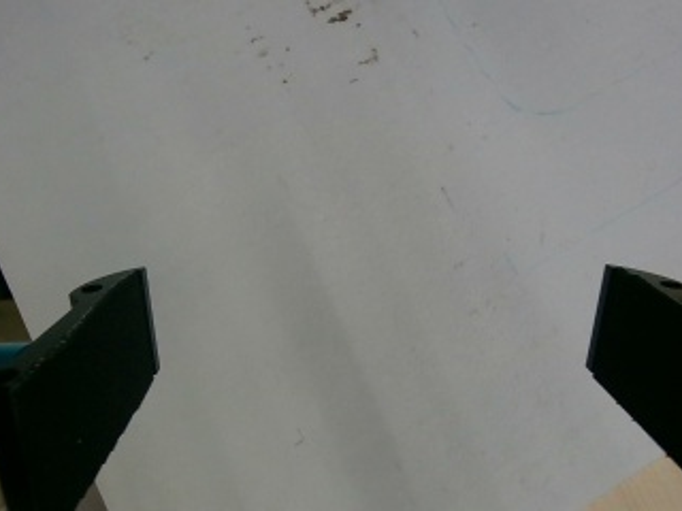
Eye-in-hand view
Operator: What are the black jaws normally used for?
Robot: Gripping and picking up objects
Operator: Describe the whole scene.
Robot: Two black gripper jaws stand open on either side of the view, over a pale grey-white surface. The surface has brown specks near the top, faint blue lines on the right and soft shadows. A bit of light wood-coloured surface shows at the bottom right, and something teal is partly visible at the left edge.
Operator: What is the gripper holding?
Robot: Nothing
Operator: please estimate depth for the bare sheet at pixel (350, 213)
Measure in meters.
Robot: roughly 0.264 m
